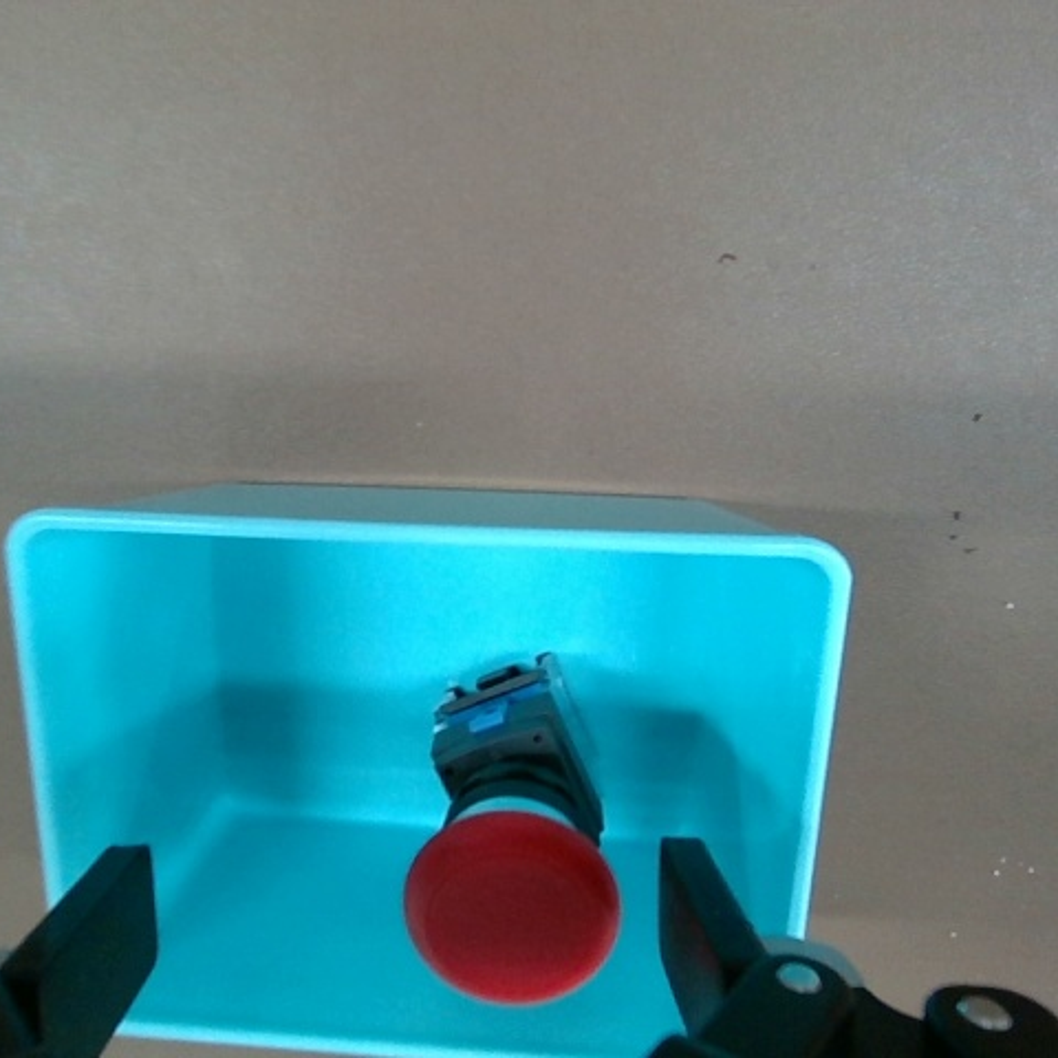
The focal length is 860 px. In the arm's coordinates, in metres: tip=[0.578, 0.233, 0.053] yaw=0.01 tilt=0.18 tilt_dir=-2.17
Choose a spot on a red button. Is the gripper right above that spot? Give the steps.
Red button: pixel (510, 891)
Spot straight below the gripper: (411, 861)
Error right in the image: about 0.020 m
Error up in the image: about 0.007 m (measured parallel to the ground, though from here the point appears below the landing spot)
Image right, in the arm's axes = (cos(yaw), sin(yaw)) = (cos(0.01), sin(0.01)) = (1.000, 0.010)
Image up, in the arm's axes = (-sin(yaw), cos(yaw)) = (-0.010, 1.000)
Move = error right * image right + error up * image up = 0.020 * (1.000, 0.010) + 0.007 * (-0.010, 1.000) = (0.020, 0.007) m
Goal = tip + move = (0.578, 0.233) + (0.020, 0.007) = (0.598, 0.240) m
Distance to move = sqrt(0.020^2 + 0.007^2) = 0.021 m
Lined up (within 0.02 m)? 0.021 >= 0.02, so no
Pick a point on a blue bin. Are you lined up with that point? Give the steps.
Blue bin: pixel (241, 651)
Spot straight below the gripper: (411, 861)
Error right in the image: about -0.055 m
Error up in the image: about 0.019 m
Image right, in the arm's axes = (cos(yaw), sin(yaw)) = (cos(0.01), sin(0.01)) = (1.000, 0.010)
Image up, in the arm's axes = (-sin(yaw), cos(yaw)) = (-0.010, 1.000)
Move = error right * image right + error up * image up = -0.055 * (1.000, 0.010) + 0.019 * (-0.010, 1.000) = (-0.055, 0.018) m
Goal = tip + move = (0.578, 0.233) + (-0.055, 0.018) = (0.523, 0.251) m
Distance to move = sqrt((-0.055)^2 + 0.018^2) = 0.058 m
Lined up (within 0.02 m)? 0.058 >= 0.02, so no
